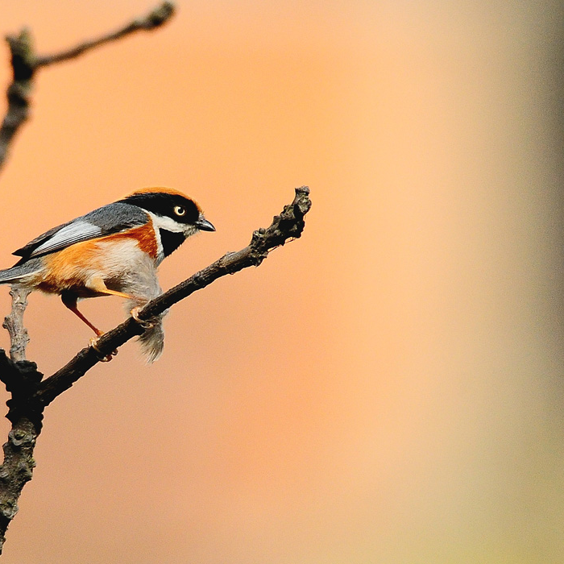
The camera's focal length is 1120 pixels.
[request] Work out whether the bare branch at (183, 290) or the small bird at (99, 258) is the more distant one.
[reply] The small bird
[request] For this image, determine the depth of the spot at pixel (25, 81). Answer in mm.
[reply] 238 millimeters
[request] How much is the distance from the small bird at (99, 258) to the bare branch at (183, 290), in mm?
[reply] 94 millimeters
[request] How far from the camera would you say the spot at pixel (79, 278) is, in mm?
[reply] 378 millimeters
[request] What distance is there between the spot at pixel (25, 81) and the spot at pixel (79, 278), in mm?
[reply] 145 millimeters
